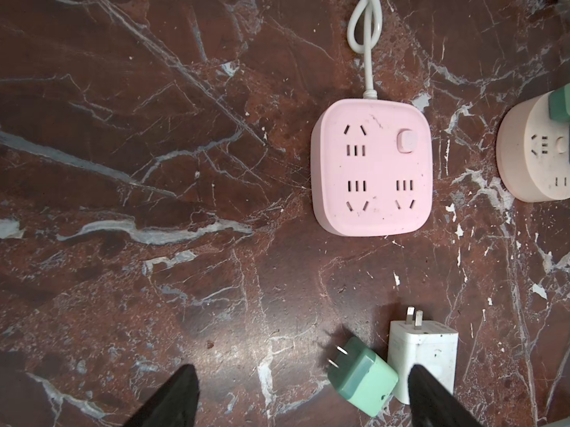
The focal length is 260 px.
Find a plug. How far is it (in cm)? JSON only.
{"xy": [423, 342], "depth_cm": 22.0}
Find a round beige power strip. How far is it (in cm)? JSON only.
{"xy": [539, 175], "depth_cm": 25.3}
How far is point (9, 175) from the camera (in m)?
0.167
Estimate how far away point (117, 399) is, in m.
0.188
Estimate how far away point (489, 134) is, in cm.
27.1
